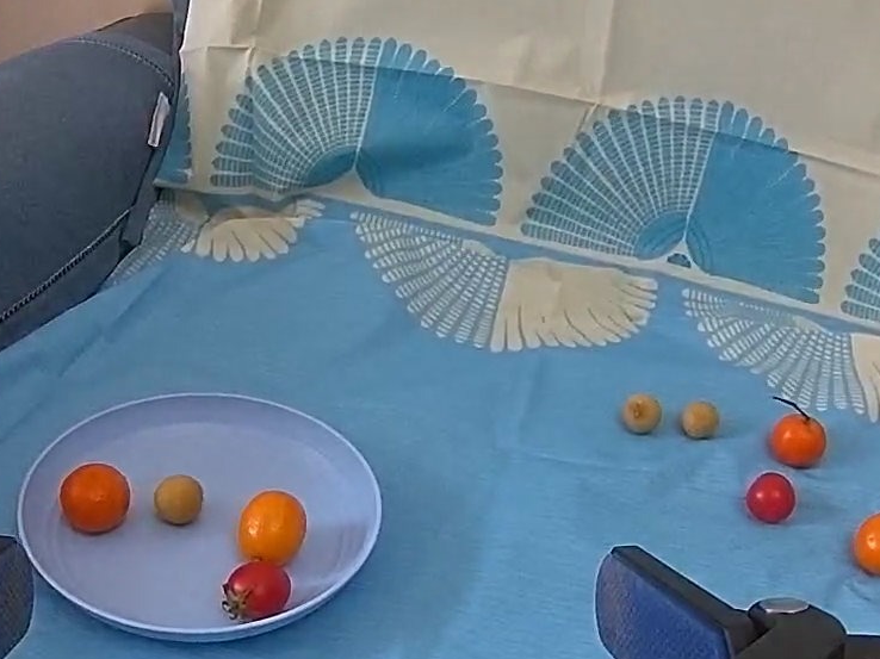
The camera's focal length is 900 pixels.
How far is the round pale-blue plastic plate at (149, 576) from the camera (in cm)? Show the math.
Actual size ≈ 19.1 cm
Opposite edges: (18, 518), (379, 518)
Size in the image = 379 − 18 = 361 px
Distance from the camera = focal length × actual size ÷ size in the image = 900 × 19.1 ÷ 361 = 47.6 cm
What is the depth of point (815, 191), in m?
0.672
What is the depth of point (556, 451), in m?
0.548
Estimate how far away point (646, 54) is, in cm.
68.5
